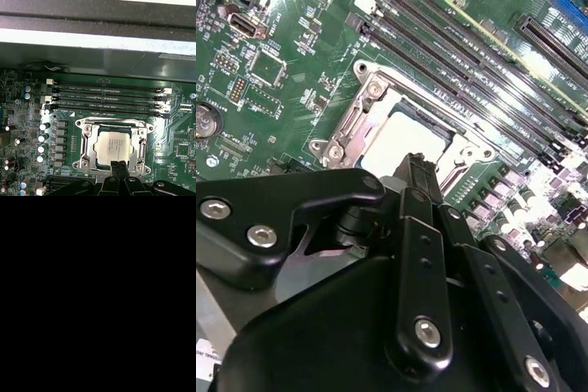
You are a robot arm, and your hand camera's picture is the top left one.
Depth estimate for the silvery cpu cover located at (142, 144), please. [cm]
20

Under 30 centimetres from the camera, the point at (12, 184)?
Yes

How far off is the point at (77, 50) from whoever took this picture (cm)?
13

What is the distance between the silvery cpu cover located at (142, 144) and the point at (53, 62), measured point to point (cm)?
14

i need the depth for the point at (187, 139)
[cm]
21

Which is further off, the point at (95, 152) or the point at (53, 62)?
point at (95, 152)

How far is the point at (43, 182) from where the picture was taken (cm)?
20

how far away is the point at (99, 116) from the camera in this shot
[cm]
21

